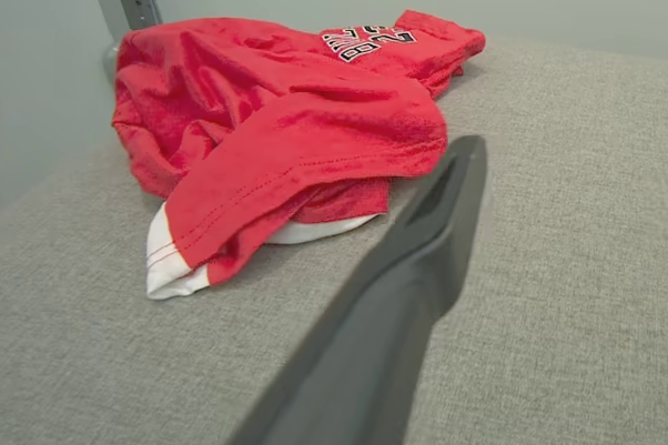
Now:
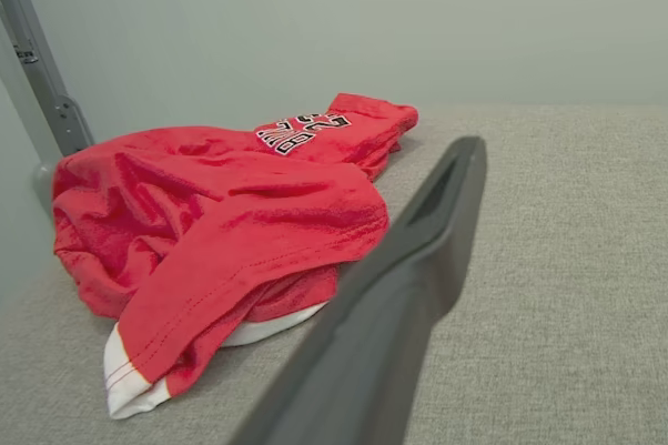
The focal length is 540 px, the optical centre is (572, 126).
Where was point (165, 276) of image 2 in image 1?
[217, 163]
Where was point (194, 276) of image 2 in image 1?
[246, 167]
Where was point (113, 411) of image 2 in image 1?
[151, 290]
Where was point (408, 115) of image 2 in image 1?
[475, 40]
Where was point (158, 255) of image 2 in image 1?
[212, 141]
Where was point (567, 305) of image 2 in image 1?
[623, 259]
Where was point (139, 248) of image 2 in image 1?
[195, 131]
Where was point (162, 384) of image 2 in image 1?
[202, 271]
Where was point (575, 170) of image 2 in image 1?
[642, 121]
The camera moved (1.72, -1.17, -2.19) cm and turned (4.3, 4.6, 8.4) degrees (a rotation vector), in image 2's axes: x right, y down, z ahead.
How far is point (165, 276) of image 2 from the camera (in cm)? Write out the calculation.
Same point in image 1: (217, 163)
Lens distortion: too large to triangulate
Estimated depth ~ 25.0 cm
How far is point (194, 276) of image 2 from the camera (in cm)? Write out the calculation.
Same point in image 1: (246, 167)
Lens distortion: too large to triangulate
Estimated depth ~ 24.9 cm
